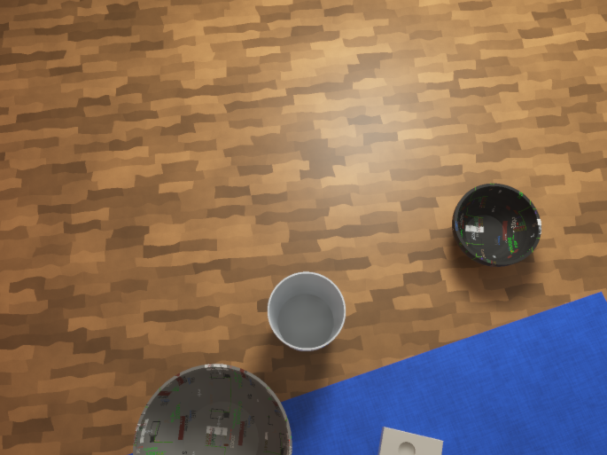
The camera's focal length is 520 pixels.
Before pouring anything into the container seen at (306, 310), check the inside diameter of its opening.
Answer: roughly 8 cm
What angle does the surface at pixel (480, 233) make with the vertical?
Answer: roughly 90 deg
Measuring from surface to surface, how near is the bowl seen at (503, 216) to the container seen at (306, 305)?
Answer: roughly 16 cm
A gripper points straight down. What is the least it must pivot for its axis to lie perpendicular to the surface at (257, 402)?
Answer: roughly 48 deg
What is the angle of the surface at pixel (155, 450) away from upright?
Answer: roughly 32 deg
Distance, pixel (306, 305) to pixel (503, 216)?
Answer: roughly 27 cm
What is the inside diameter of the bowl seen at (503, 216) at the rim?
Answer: roughly 9 cm
